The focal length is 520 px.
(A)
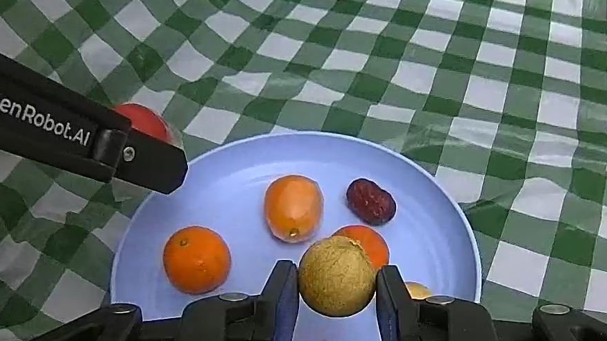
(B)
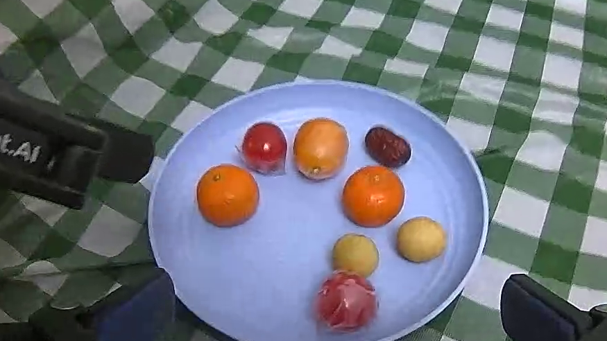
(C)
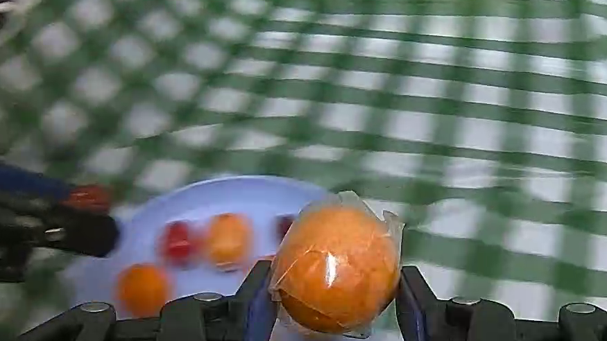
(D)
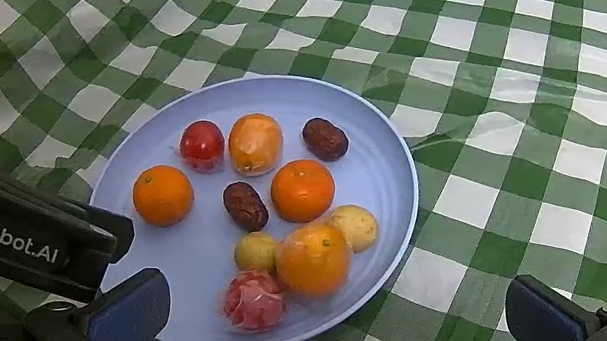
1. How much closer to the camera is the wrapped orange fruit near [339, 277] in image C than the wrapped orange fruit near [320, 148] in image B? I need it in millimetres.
196 mm
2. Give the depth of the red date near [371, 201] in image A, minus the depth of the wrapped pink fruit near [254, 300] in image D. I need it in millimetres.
61 mm
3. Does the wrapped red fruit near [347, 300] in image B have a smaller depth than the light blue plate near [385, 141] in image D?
yes
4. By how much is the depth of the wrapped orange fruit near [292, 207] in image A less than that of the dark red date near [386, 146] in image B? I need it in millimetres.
45 mm
